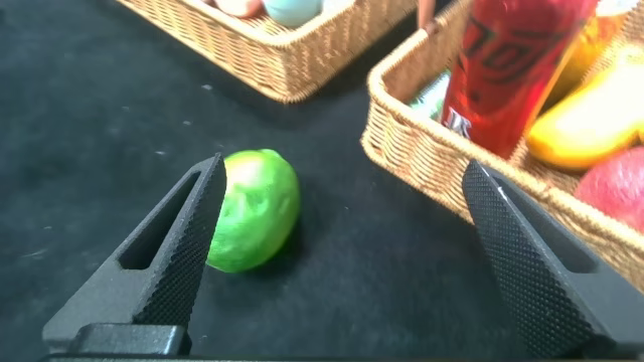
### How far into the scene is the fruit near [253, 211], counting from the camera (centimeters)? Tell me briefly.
19.4 cm from the camera.

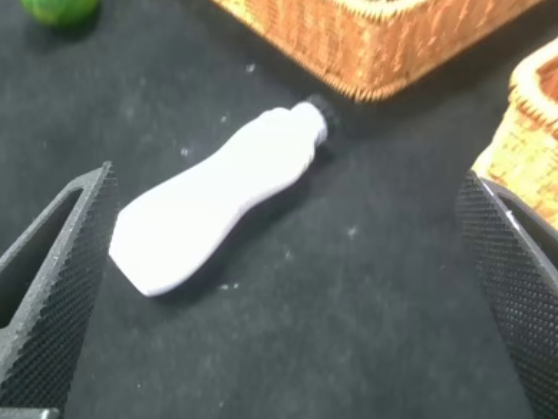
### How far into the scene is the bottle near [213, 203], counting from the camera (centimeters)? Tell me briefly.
23.7 cm from the camera.

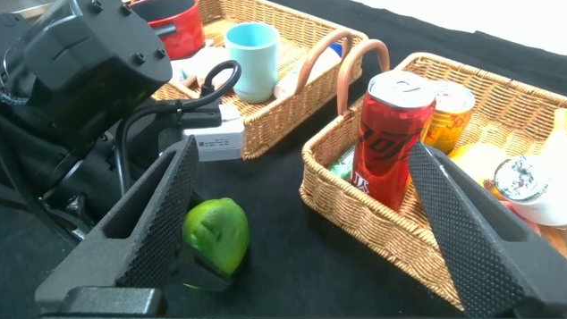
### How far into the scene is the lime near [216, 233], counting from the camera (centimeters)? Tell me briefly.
25.3 cm from the camera.

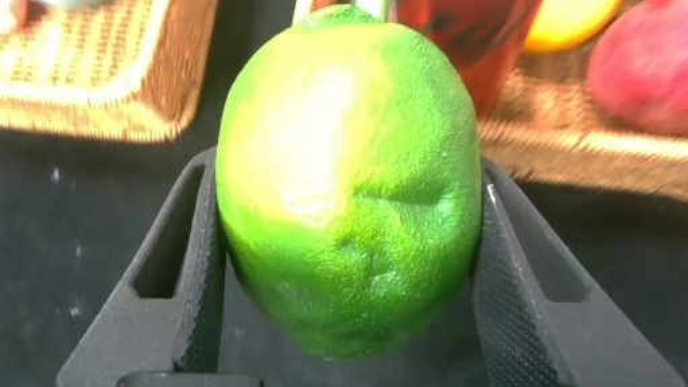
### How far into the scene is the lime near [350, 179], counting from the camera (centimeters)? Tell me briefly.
8.6 cm from the camera.

